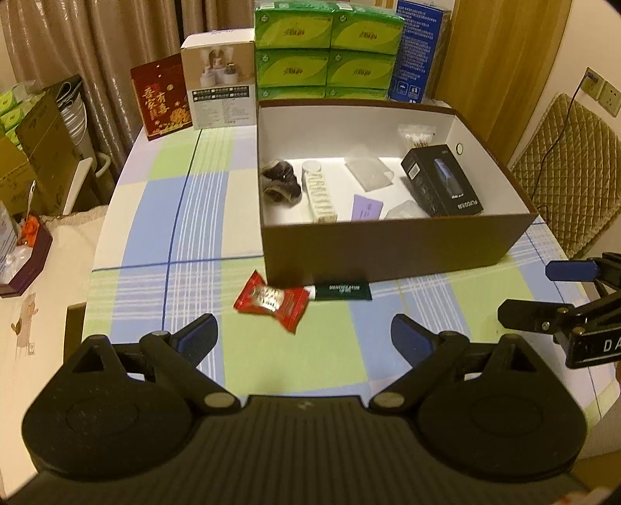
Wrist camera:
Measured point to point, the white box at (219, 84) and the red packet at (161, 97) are 4.5 in apart.
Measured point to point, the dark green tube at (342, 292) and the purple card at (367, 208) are 5.2 in apart.
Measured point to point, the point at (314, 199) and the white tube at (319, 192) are 0.6 in apart.
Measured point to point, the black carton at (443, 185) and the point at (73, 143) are 55.8 in apart.
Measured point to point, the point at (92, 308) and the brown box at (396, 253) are 15.0 in apart.
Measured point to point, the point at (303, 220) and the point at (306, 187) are 1.8 in apart.
